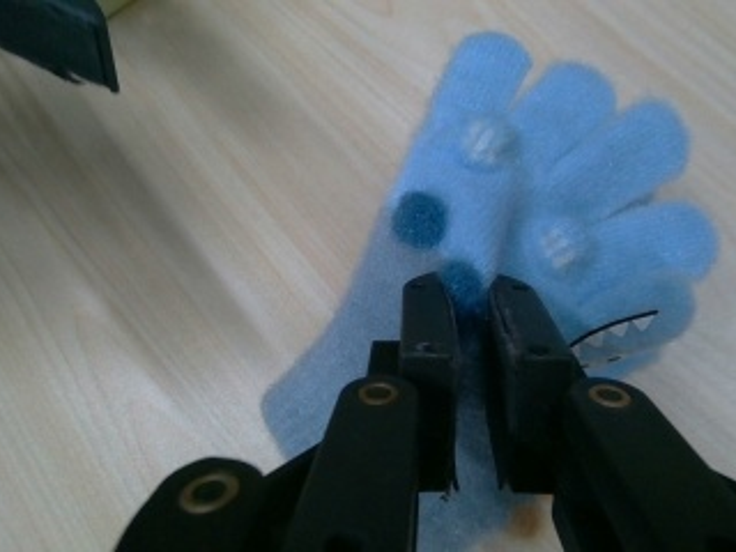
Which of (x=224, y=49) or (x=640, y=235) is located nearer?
(x=640, y=235)

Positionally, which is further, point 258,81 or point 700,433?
point 258,81

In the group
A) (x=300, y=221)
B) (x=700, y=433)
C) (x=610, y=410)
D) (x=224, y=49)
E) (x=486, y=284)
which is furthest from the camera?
(x=224, y=49)

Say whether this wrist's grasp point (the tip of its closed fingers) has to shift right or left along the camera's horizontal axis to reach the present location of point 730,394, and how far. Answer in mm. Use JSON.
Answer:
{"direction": "right", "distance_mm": 93}

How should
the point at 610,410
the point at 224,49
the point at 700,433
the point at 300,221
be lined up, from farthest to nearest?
the point at 224,49 → the point at 300,221 → the point at 700,433 → the point at 610,410

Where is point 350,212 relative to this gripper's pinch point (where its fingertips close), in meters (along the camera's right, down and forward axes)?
(-0.025, -0.030, 0.073)

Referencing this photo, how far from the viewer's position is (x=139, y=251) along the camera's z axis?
198mm

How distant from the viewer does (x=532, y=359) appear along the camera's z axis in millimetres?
68

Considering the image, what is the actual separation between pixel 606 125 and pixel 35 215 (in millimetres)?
214

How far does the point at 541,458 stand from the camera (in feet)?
0.226

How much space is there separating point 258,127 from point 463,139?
0.130 metres

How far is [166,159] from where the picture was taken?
20.6 cm

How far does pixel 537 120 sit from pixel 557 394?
5.4cm

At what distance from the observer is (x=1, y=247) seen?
21.2cm

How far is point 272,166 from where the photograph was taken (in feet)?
0.641

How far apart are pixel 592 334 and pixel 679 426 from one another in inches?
3.15

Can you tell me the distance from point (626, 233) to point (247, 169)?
0.145 metres

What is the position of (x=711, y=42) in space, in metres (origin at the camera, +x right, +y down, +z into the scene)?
(0.126, -0.086, 0.171)

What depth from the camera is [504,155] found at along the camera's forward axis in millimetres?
90

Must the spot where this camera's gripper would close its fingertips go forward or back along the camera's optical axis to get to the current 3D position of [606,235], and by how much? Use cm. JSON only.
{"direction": "back", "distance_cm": 1.7}

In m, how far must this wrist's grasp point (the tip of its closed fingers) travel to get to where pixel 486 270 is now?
0.028

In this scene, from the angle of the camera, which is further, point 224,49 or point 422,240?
point 224,49

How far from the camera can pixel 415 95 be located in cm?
19.0

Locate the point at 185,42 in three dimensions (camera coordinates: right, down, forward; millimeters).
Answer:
(-77, -99, 218)

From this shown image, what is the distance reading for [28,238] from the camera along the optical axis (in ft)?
0.688

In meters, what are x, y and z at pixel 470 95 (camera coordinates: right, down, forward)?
(0.020, -0.035, 0.094)

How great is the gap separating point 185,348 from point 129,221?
5.7 cm
